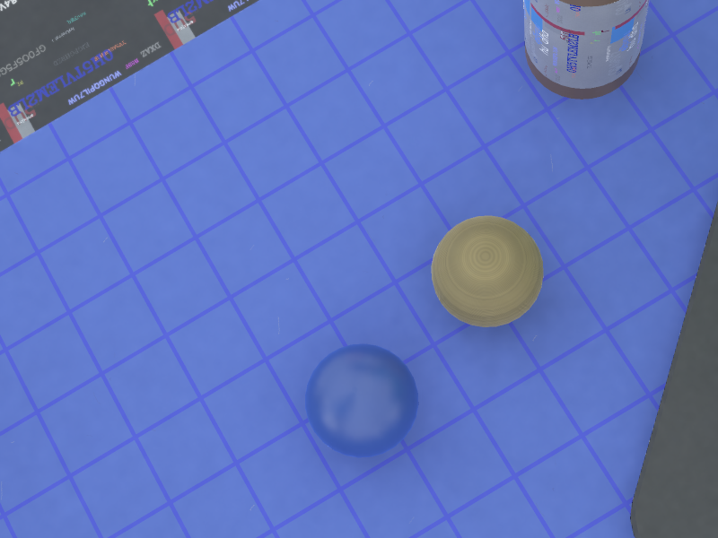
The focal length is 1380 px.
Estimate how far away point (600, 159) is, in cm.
74.0
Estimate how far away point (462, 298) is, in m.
0.681
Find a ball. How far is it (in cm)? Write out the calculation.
Location: (362, 400)
Edge pixels: (305, 400), (417, 400)
Apparent span = 417 − 305 = 112 px
Physical span ≈ 5.5 cm
Depth = focal length × physical span / apparent span = 1380 × 5.5 / 112 = 67.8 cm
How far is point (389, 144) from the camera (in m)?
0.757
